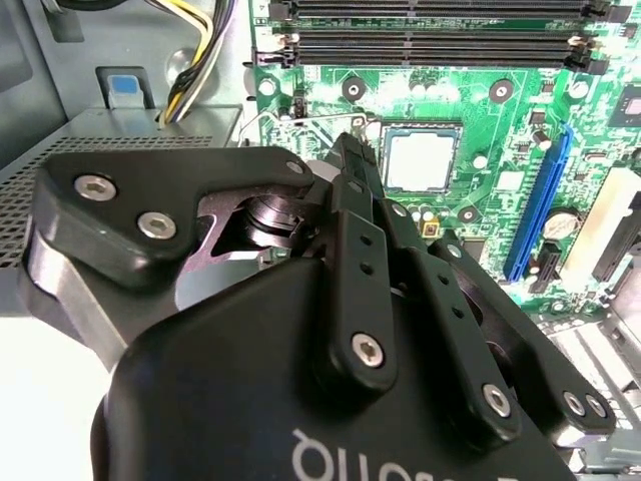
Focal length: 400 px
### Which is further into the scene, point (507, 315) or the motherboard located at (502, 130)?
The motherboard located at (502, 130)

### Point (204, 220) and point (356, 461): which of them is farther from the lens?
Point (204, 220)

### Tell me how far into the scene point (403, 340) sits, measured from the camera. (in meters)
0.088 m

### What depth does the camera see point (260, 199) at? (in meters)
0.114 m

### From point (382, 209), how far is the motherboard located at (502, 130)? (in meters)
0.123 m

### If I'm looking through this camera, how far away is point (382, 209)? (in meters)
0.132 m

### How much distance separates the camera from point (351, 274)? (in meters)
0.086 m

